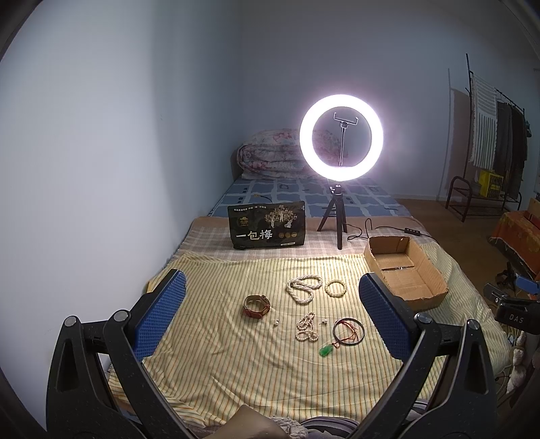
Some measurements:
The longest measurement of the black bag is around 23.7 centimetres.
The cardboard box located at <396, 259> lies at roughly 55.2 centimetres from the camera.
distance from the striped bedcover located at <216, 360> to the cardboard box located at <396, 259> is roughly 56.7 centimetres
